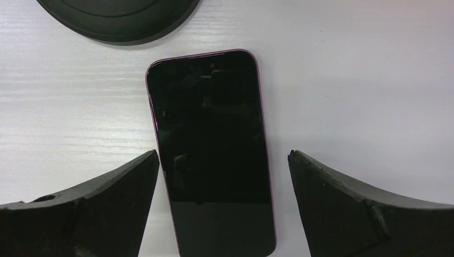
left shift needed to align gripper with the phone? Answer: Yes
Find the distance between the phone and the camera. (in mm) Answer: Around 147mm.
